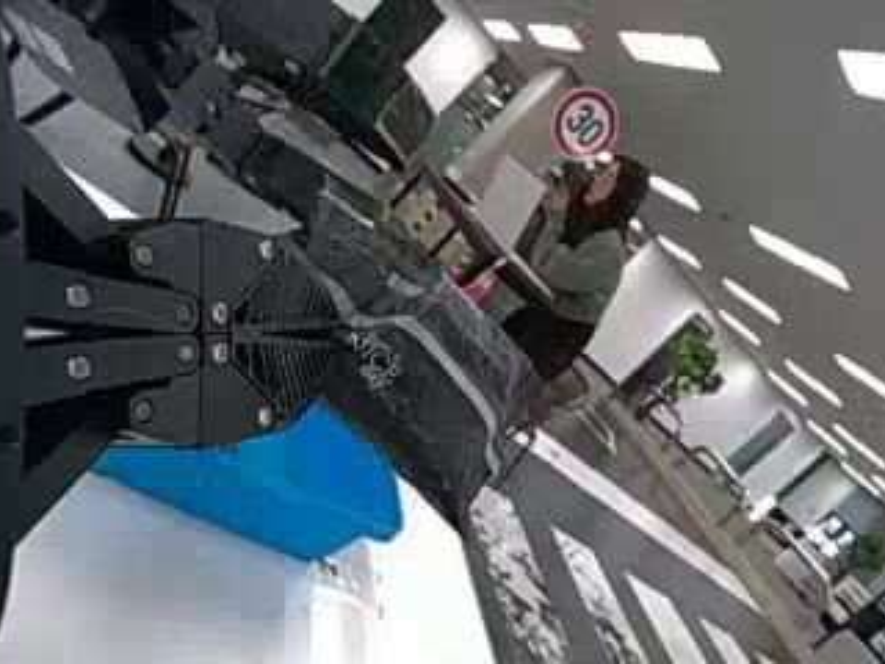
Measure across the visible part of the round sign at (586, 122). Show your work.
Actual size ≈ 40.5 cm
Opposite edges: (553, 134), (616, 113)
Size in pixels = √((616 − 553)² + (134 − 113)²) = 66 px
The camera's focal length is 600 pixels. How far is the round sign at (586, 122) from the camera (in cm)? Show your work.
Depth = focal length × actual size ÷ size in pixels = 600 × 40.5 ÷ 66 = 368.2 cm
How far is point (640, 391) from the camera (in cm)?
742.5
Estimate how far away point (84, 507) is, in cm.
36.1
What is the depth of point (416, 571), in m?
0.583
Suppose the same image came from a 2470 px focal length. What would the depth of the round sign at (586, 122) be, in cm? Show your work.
Depth = focal length × actual size ÷ size in pixels = 2470 × 40.5 ÷ 66 = 1515.7 cm
